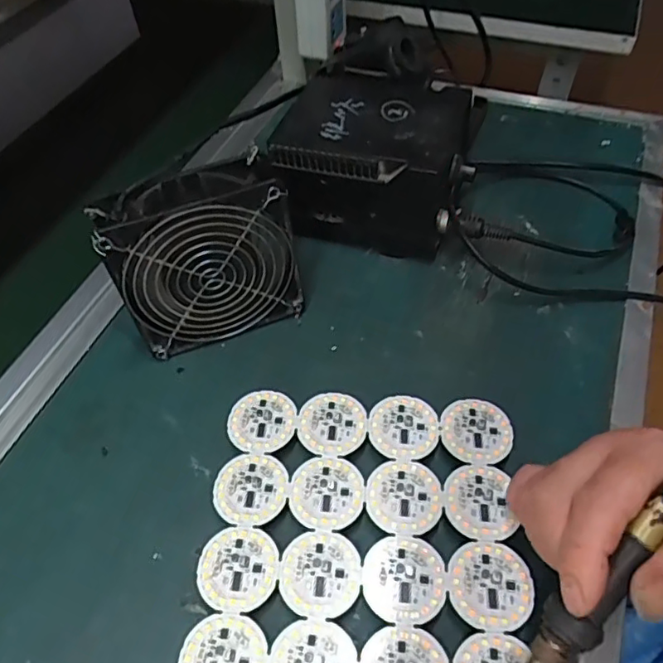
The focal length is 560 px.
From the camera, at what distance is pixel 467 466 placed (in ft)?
1.11

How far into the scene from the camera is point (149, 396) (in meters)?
0.40

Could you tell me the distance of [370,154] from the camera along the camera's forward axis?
415mm

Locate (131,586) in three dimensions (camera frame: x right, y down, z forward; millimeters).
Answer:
(-115, 146, 324)

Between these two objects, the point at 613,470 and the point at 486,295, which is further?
the point at 486,295

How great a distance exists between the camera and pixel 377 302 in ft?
1.45

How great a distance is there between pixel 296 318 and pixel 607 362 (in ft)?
0.74

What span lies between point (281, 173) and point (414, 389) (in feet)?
0.65

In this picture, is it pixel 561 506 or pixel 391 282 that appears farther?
pixel 391 282

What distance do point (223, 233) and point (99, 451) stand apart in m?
0.17

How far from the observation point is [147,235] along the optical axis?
34.2cm

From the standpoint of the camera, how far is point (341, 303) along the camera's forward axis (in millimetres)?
441

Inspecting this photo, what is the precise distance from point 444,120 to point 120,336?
0.30 m

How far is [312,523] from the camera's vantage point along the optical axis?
1.056ft

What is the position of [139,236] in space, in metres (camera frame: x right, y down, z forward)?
(-0.116, -0.058, 0.342)

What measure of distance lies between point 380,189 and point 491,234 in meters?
0.09

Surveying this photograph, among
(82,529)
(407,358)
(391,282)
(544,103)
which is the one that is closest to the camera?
(82,529)

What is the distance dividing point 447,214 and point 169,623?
33.2cm

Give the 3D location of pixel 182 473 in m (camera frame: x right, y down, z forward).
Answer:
(-0.096, 0.092, 0.365)

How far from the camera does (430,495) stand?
0.33 meters

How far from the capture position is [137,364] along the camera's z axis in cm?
42.0

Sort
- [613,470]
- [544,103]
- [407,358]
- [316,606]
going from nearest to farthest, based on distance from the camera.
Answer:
[613,470] → [316,606] → [407,358] → [544,103]

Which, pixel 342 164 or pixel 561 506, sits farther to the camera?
pixel 342 164
